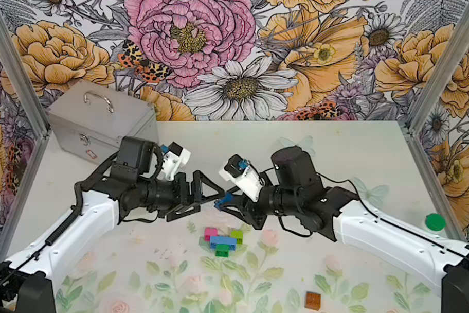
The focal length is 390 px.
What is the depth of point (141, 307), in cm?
87.4
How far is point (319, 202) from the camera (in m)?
0.637
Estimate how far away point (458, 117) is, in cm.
107.0
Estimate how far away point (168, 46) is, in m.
1.058
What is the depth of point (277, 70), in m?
1.118
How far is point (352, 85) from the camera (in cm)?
116.9
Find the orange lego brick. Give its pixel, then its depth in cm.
(312, 300), 86.9 cm
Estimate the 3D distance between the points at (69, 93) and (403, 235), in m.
0.909
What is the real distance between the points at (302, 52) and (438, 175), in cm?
55.7
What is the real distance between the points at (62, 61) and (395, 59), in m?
0.934
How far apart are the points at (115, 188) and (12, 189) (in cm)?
63.6
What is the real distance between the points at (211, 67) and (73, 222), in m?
0.698
